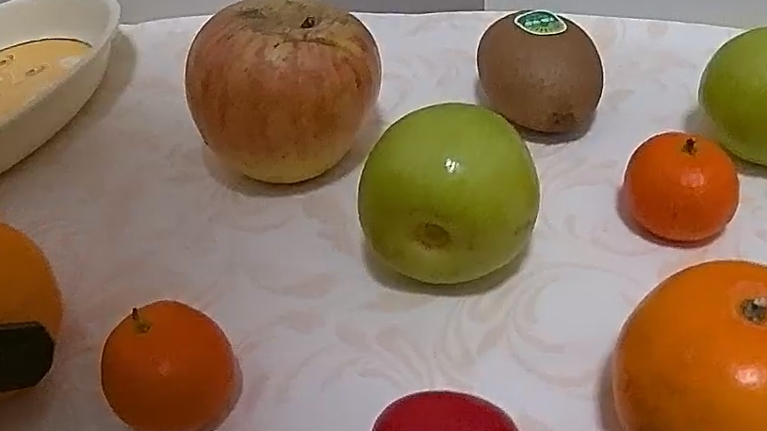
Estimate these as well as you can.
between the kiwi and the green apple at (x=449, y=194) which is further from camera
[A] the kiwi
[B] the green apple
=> A
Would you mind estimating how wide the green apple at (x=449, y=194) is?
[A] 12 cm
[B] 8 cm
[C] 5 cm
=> C
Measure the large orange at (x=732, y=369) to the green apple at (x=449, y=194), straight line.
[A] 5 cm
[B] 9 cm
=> B
